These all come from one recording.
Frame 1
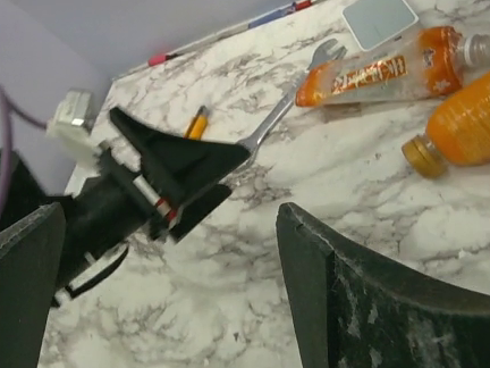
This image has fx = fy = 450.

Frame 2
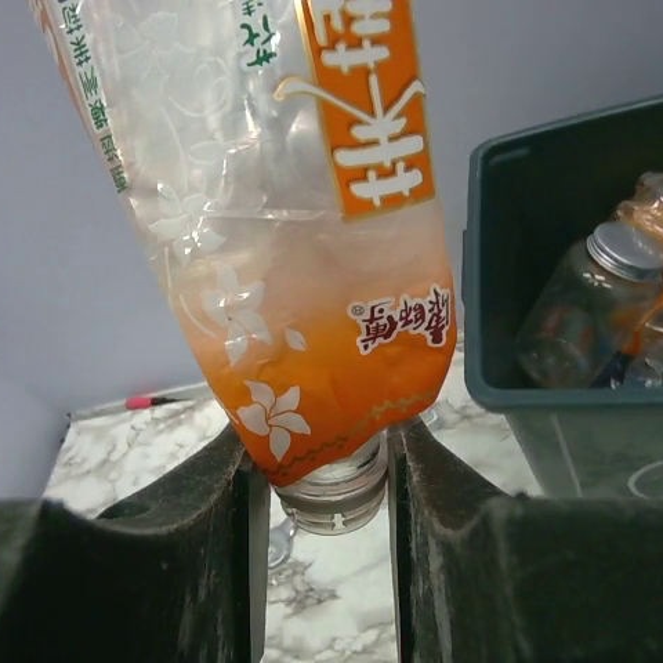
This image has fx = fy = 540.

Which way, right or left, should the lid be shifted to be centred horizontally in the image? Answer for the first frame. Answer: left
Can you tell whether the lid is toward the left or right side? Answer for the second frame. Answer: right
